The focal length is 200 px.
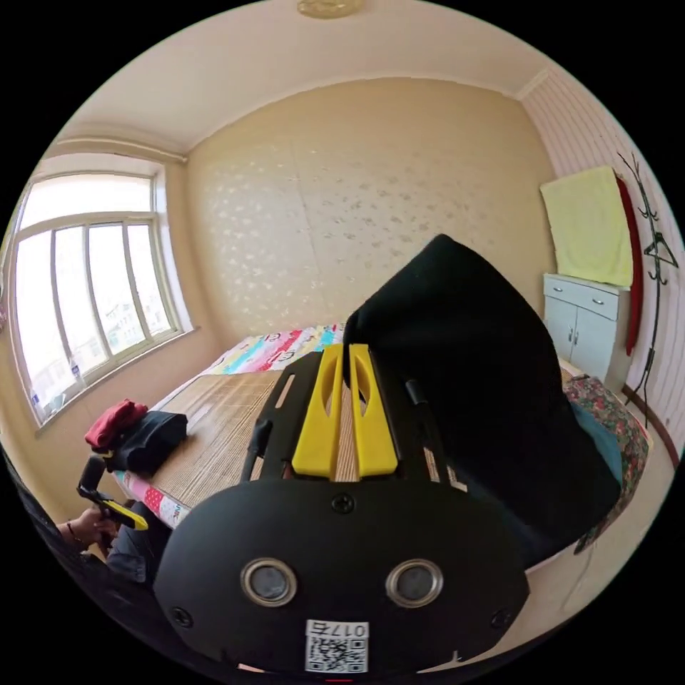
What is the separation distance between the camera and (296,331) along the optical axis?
199.5cm

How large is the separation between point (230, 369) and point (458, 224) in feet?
7.730

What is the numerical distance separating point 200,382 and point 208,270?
1.396 m

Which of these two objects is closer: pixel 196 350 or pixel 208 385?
pixel 208 385

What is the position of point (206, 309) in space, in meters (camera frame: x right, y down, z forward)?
(-1.688, -0.497, 2.071)

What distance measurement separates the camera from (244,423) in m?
0.865

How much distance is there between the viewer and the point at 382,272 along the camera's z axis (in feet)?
5.686

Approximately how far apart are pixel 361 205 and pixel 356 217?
0.130 meters

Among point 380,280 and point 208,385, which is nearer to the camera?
point 208,385

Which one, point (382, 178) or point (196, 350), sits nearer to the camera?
point (382, 178)

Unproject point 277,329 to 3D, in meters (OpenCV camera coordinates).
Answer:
(-0.732, -0.225, 2.079)

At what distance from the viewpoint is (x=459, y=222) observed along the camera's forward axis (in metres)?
1.430

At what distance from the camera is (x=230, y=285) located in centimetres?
196.3

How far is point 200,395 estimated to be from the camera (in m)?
1.159

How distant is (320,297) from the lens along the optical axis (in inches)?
74.69

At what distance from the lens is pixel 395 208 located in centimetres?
147.6

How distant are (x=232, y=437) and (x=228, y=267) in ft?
6.169

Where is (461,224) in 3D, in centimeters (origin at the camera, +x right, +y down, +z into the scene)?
(106.8, -115.0, 143.2)

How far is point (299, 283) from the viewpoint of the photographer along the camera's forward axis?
1869 mm

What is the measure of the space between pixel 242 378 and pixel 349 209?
5.447 ft

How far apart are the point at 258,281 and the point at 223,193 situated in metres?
1.144
